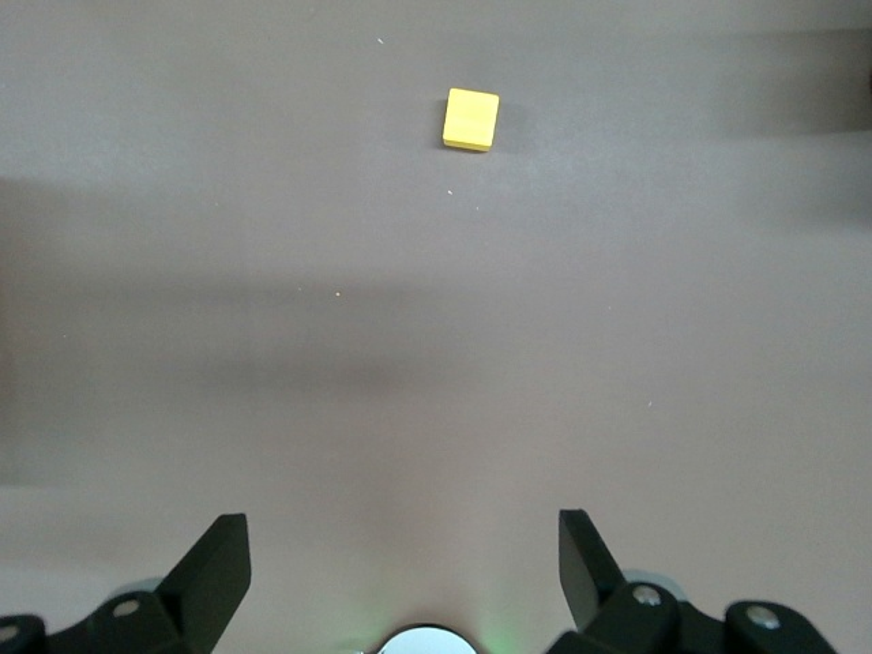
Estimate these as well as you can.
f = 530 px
Question: Along the viewing direction, how far away is the block located at 470,119, in centimeters?
Answer: 52.5 cm

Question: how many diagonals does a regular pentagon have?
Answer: a regular pentagon has five diagonals.

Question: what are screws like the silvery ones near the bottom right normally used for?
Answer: holding parts together

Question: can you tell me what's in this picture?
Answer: a small yellow block sits on a plain grey surface, with two black gripper fingers and part of a pale rounded shape along the bottom edge.

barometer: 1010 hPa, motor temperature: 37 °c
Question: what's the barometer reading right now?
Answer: the barometer reads 1010 hPa.

Question: From this photo, how wide is the block located at 470,119, in centimeters?
Answer: 5.2 cm

